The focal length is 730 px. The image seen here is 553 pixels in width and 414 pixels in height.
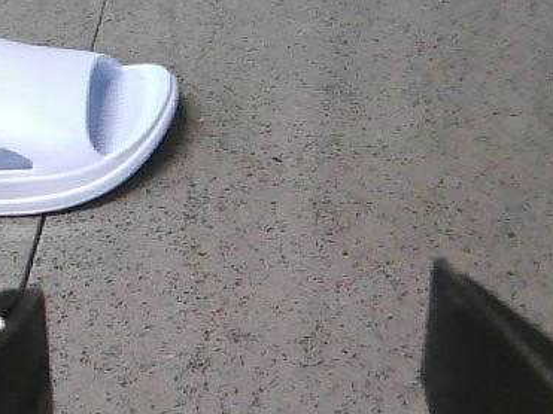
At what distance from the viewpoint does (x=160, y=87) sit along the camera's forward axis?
0.41 meters

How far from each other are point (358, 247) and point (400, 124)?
0.10 m

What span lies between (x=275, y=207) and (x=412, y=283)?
8.0cm

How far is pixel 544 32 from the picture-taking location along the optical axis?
502mm

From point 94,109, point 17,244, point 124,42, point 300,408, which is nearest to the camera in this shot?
point 300,408

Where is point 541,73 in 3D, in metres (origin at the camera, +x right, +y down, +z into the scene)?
(0.165, -0.084, 0.471)

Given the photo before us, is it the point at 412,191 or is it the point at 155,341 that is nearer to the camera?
the point at 155,341

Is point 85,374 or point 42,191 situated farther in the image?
point 42,191

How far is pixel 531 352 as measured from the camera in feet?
0.30

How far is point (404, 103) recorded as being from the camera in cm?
44.9

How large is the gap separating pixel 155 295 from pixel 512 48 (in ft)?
0.96

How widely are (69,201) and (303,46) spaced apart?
0.20 metres

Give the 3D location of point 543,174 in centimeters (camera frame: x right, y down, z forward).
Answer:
(14.2, -1.8, 40.8)

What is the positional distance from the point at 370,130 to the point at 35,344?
342mm

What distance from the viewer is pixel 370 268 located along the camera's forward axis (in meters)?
0.36

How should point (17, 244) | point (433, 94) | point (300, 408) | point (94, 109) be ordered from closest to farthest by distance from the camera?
point (300, 408)
point (17, 244)
point (94, 109)
point (433, 94)

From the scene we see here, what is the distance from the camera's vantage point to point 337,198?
39.4cm

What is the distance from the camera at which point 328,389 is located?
318mm

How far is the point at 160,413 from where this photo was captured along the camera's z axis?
30.9 cm

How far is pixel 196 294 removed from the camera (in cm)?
35.0

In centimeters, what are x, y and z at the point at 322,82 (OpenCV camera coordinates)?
(2.9, -7.9, 46.3)

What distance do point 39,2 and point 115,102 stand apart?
171mm
